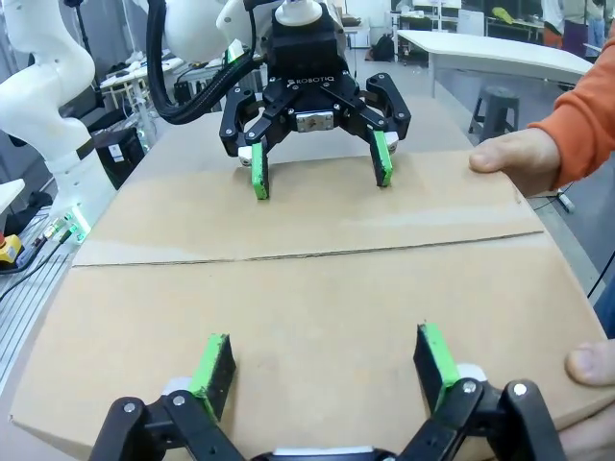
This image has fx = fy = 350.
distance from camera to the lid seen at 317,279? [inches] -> 7.7 inches, roughly.
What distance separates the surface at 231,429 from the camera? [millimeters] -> That's 122 millimeters.
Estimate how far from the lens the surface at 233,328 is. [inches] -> I'd estimate 6.3 inches.
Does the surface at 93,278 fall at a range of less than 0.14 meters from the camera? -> no
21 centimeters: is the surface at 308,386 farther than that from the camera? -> no
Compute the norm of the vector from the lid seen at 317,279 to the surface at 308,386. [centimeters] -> About 7.2 centimeters.
